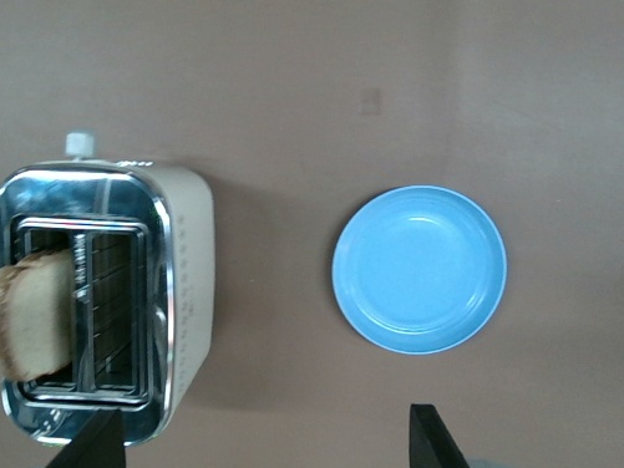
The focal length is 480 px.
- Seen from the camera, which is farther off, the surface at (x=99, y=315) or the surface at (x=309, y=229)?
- the surface at (x=309, y=229)
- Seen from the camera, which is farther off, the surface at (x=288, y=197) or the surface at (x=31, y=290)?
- the surface at (x=288, y=197)
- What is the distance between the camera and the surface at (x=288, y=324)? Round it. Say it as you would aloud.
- fifty-nine centimetres
